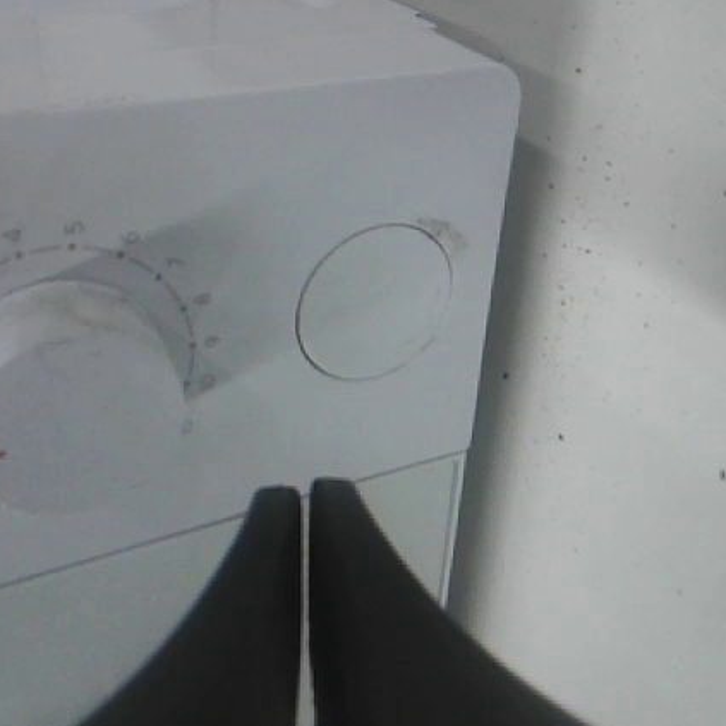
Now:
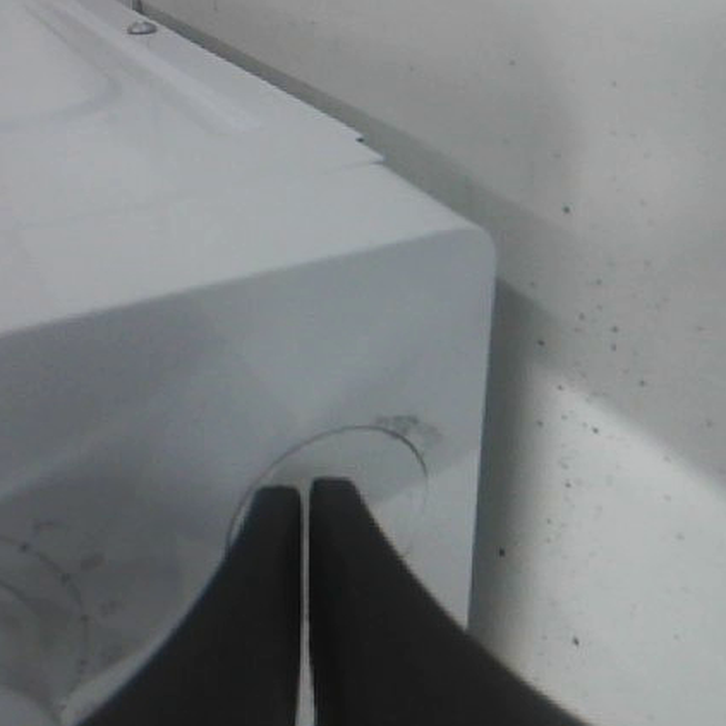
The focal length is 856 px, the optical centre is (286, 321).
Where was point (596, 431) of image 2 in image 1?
[588, 252]
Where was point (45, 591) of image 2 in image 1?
[169, 314]
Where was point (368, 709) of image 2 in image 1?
on the gripper
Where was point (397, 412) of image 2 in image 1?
[435, 213]
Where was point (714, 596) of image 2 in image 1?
[668, 363]
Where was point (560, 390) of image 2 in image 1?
[563, 223]
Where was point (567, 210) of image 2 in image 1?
[578, 71]
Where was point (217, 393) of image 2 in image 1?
[304, 175]
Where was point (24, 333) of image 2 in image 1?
[172, 111]
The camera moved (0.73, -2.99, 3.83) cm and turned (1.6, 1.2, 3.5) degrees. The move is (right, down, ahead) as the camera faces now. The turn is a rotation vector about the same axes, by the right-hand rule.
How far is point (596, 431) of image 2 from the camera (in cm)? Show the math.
Same point in image 1: (588, 252)
Lens distortion: small
Corrected for the turn = (588, 252) rotated by (-1.6, -1.2, -3.5) degrees = (563, 259)
Disparity in y = 259 − 431 = -172 px
Pixels from centre = 259 − 321 = -62 px
Depth = (focal length × move down − pixels from centre × move ahead) / disparity = (856 × (-2.99) − (-62) × 3.83) / (-172) = (-2559.44 − (-237.46)) / (-172) = -2321.98 / (-172) = 13.5 cm
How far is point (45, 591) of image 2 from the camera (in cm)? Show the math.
Same point in image 1: (169, 314)
Lens distortion: small
Corrected for the turn = (169, 314) rotated by (-1.6, -1.2, -3.5) degrees = (151, 346)
Disparity in y = 346 − 591 = -245 px
Pixels from centre = 346 − 321 = 25 px
Depth = (focal length × move down − pixels from centre × move ahead) / disparity = (856 × (-2.99) − 25 × 3.83) / (-245) = (-2559.44 − 95.75) / (-245) = -2655.19 / (-245) = 10.8 cm
